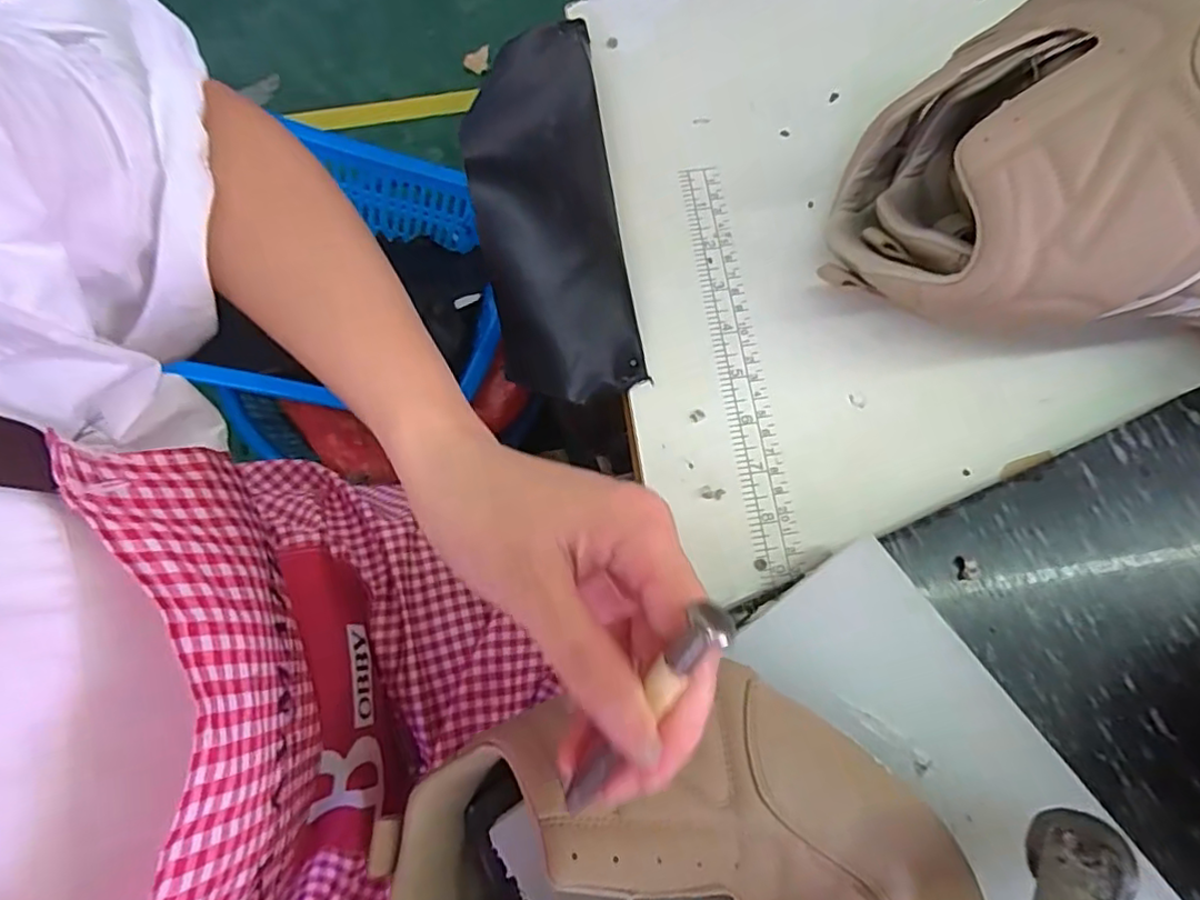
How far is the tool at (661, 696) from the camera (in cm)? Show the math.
Edges: (723, 608), (570, 813)
Physical size across the view: about 7.2 cm
Size in the image = sqrt((723 - 570)^2 + (813 - 608)^2) = 256 px
Focal length: about 660 px
Distance = focal length * physical size / size in the image = 660 * 7.2 / 256 = 18.6 cm
